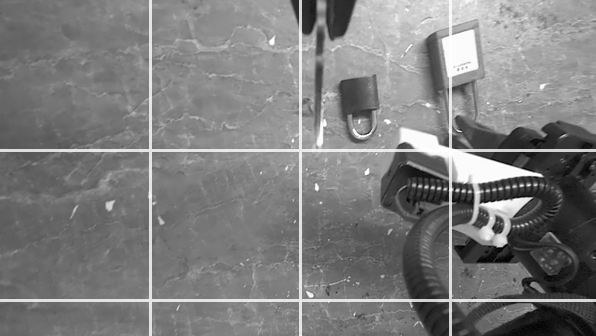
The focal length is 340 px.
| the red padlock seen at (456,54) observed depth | 29 cm |
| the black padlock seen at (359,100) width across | 3 cm |
